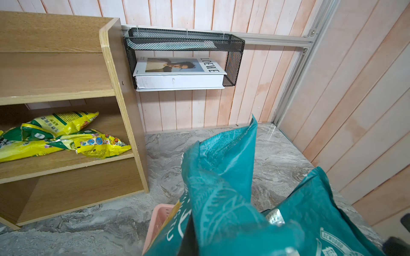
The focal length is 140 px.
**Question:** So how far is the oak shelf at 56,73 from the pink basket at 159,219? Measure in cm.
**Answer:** 35.3 centimetres.

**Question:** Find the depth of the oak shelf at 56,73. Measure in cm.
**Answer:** 27.6 centimetres.

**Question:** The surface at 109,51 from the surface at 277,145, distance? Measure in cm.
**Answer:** 67.8 centimetres.

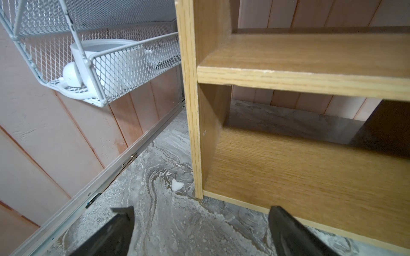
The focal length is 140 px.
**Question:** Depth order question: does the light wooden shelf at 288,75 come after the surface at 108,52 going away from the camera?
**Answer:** No.

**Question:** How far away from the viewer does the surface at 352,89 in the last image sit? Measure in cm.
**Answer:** 8.1 centimetres.

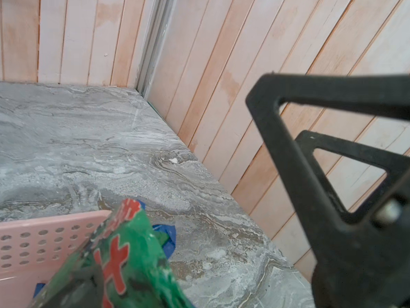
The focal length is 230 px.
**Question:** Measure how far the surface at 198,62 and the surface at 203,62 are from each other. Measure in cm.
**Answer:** 1.8 centimetres.

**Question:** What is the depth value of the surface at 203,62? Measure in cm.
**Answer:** 60.1 centimetres.

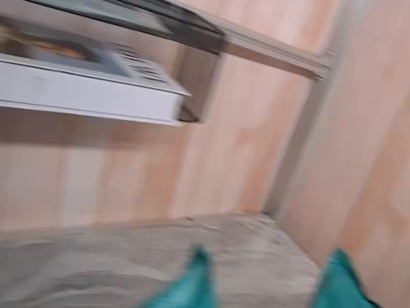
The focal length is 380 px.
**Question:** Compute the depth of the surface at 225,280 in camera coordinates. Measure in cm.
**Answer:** 67.4 centimetres.

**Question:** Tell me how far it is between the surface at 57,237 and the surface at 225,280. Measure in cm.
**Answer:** 27.0 centimetres.

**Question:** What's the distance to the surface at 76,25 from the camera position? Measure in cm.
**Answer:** 57.0 centimetres.

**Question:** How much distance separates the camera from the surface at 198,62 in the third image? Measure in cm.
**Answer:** 61.0 centimetres.

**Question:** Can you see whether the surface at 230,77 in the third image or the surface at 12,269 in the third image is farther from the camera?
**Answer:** The surface at 230,77 in the third image.

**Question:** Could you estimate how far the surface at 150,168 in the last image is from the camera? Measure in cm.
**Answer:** 74.5 centimetres.

